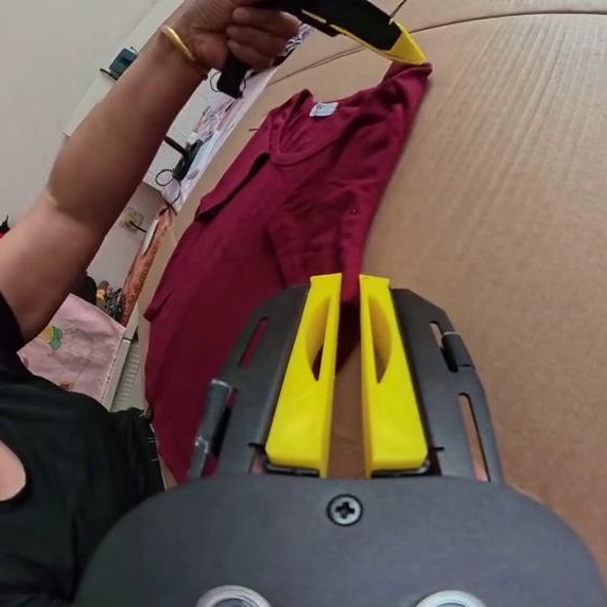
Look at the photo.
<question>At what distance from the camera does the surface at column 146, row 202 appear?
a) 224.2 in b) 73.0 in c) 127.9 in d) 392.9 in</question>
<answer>b</answer>
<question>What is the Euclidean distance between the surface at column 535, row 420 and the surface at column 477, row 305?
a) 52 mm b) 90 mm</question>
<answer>b</answer>
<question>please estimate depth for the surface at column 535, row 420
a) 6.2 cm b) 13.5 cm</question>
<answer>b</answer>
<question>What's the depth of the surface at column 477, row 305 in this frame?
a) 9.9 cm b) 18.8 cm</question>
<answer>b</answer>
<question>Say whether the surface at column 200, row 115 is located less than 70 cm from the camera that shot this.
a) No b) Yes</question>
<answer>a</answer>
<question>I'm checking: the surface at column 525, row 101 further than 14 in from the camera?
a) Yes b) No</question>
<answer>b</answer>
